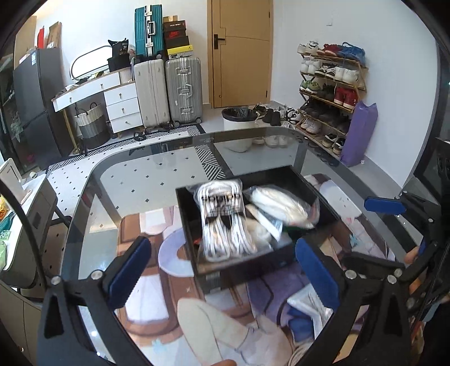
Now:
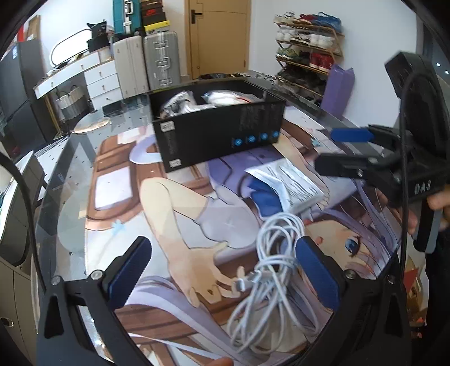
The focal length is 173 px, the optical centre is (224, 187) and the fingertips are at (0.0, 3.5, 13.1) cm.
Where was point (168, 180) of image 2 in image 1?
[206, 303]
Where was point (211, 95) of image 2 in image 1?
[255, 193]
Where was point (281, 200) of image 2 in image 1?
[314, 328]
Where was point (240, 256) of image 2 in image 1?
out of view
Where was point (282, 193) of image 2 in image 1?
[317, 324]
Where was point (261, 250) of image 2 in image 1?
out of view
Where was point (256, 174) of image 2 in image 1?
[297, 306]
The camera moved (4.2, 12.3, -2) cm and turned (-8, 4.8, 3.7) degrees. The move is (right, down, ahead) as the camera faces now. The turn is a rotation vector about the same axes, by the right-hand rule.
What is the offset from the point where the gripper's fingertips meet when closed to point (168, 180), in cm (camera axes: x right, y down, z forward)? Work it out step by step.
Match in image 1: (206, 303)
Lens distortion: too large to triangulate
Depth by eye ≈ 20.5 cm
Right of the camera ≈ -6.9 cm
Down from the camera ≈ -0.9 cm
From the fingertips = (right, down, depth) − fingertips = (-6.9, -0.9, 20.5) − (0.0, 3.5, 13.1) = (-6.9, -4.4, 7.4) cm
Would the fingertips close on that exact spot? no
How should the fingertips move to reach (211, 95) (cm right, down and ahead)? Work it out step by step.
Match in image 1: (255, 193)
Lens distortion: too large to triangulate
Depth by eye ≈ 24.6 cm
Right of the camera ≈ -2.1 cm
Down from the camera ≈ -14.5 cm
From the fingertips = (right, down, depth) − fingertips = (-2.1, -14.5, 24.6) − (0.0, 3.5, 13.1) = (-2.1, -18.0, 11.5) cm
Would the fingertips close on that exact spot? no
